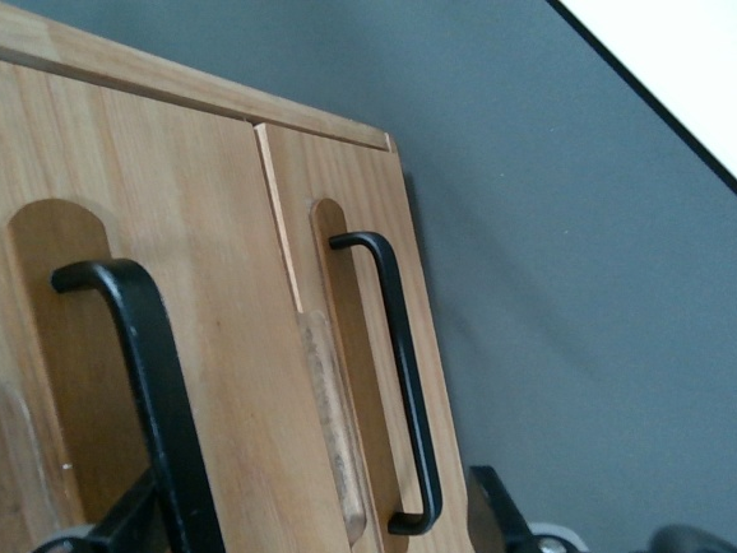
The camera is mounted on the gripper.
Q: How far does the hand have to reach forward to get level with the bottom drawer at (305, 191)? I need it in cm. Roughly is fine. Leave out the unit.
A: 12
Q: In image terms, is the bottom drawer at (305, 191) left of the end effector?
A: yep
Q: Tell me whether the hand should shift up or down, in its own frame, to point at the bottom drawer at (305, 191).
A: up
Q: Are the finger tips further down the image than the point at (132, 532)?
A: nope
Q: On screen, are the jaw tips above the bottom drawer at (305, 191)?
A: nope
